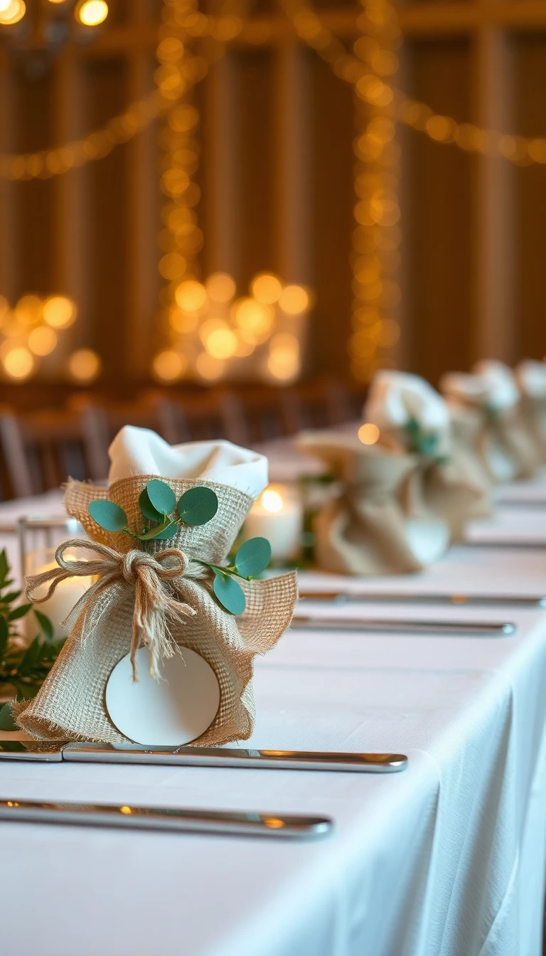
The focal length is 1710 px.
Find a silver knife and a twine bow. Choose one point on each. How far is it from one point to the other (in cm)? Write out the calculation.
Silver knife: pixel (404, 626), depth ~ 115.8 cm
Twine bow: pixel (113, 586), depth ~ 89.0 cm
Offset across the image ~ 17.8 cm
Depth offset = 115.8 - 89.0 = 26.8 cm
Distance = sqrt(offset across the image**2 + depth offset**2) = sqrt(17.8**2 + 26.8**2) = 32.2 cm
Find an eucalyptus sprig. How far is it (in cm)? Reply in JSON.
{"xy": [193, 516], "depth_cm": 88.9}
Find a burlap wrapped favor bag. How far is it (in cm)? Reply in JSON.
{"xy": [161, 592], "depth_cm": 86.6}
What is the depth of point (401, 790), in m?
0.82
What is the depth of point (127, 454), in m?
0.93
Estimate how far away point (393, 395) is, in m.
1.51
